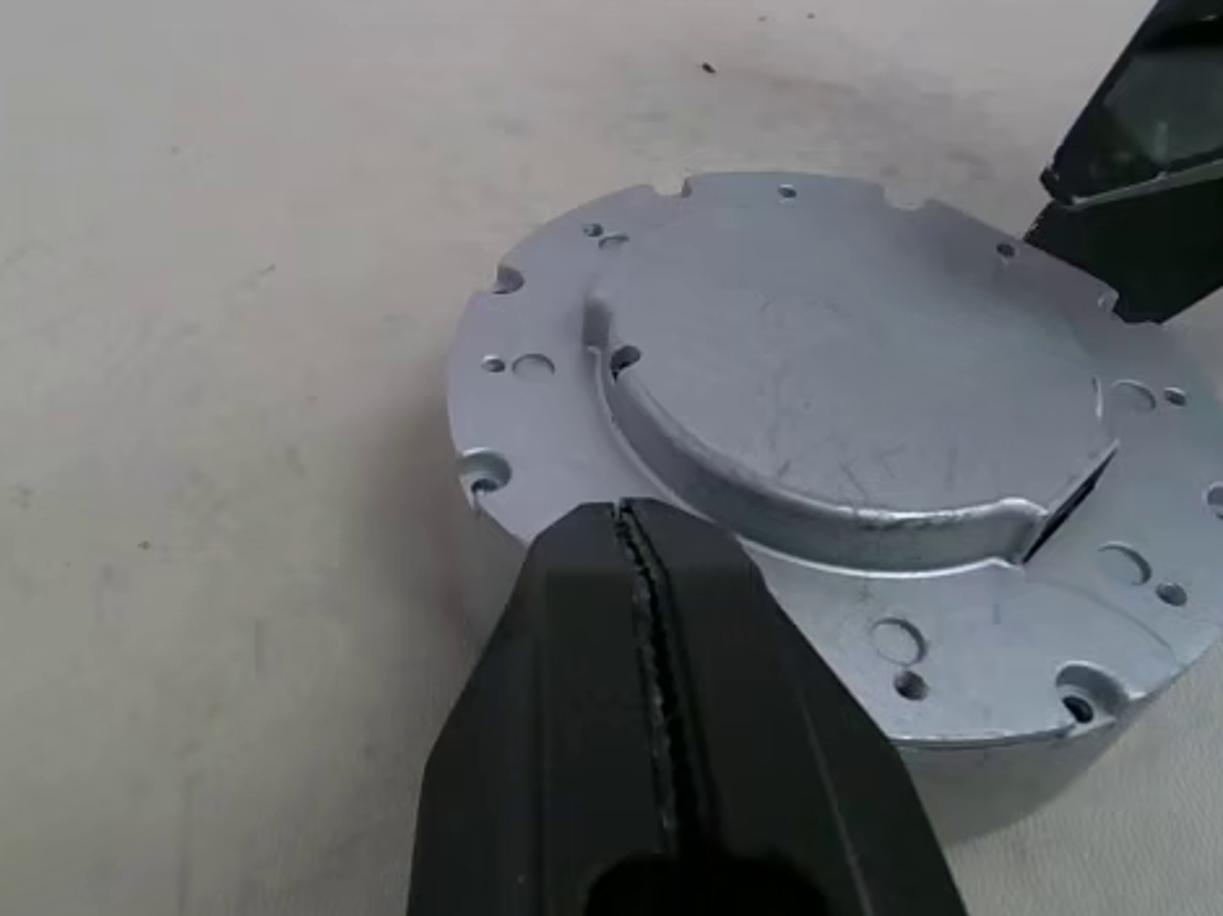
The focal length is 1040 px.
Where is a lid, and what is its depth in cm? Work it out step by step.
Location: (857, 389)
Edges: (510, 250), (1220, 631)
Size in pixels = √((1220 - 510)² + (631 - 250)²) = 806 px
Physical size ≈ 9.2 cm
Distance = focal length · physical size / size in pixels = 1040 · 9.2 / 806 = 11.9 cm
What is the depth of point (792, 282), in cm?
13.0
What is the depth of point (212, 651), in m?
0.132
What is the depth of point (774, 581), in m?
0.103
